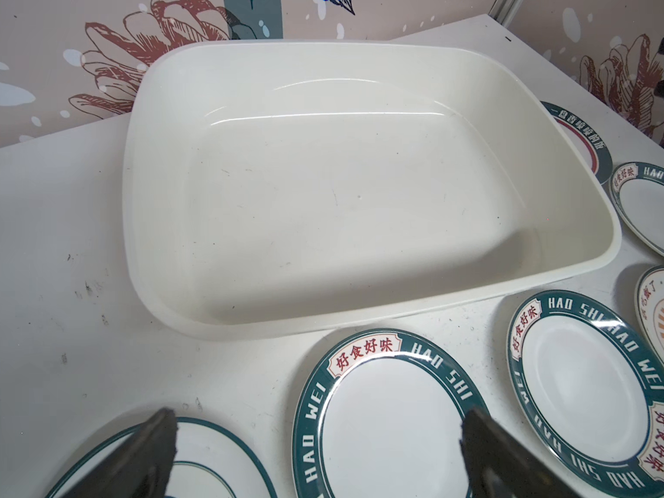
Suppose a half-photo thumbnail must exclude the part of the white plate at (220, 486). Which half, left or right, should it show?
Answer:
Right
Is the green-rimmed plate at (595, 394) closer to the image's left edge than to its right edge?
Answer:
No
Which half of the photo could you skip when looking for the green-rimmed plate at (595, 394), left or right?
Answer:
Left
